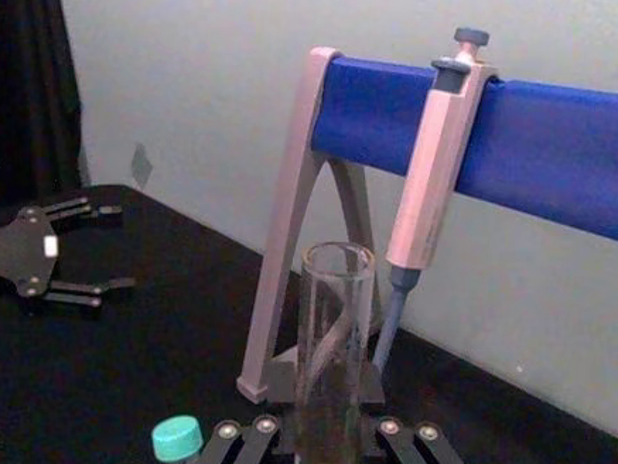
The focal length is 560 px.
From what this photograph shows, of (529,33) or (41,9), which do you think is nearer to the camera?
(529,33)

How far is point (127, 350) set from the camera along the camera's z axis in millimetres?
516

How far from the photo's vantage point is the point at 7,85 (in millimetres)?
939

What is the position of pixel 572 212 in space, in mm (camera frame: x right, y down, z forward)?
(133, -10, 282)

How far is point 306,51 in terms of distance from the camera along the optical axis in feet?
1.814

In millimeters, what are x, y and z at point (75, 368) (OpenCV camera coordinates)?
(-205, 120, 491)

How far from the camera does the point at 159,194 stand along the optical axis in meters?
0.863

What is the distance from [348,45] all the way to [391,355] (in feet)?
0.951

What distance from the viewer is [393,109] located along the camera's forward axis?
0.357m

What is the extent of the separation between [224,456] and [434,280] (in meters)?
0.415

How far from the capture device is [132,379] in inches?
18.87

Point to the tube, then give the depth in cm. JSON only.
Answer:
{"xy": [333, 357], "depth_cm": 12.9}

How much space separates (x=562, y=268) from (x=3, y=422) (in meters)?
0.445

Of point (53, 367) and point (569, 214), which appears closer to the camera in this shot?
point (569, 214)

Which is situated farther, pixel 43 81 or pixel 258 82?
pixel 43 81

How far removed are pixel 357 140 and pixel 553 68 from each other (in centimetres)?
15.0

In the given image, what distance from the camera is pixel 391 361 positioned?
512 millimetres

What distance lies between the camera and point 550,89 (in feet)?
0.954
